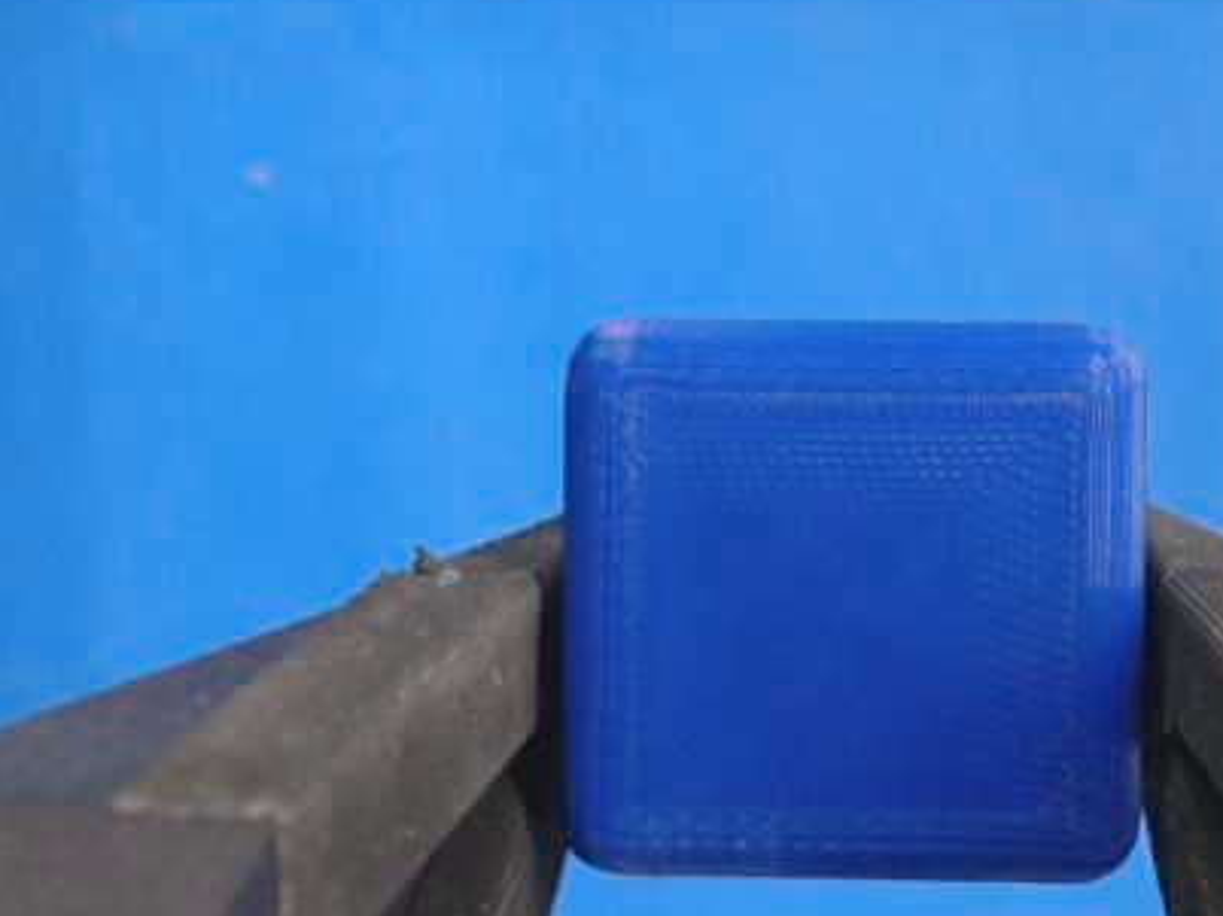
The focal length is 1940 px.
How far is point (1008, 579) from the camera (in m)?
0.14
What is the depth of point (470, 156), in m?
0.38
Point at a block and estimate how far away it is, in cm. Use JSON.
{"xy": [856, 537], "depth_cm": 13.5}
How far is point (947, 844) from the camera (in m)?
0.14
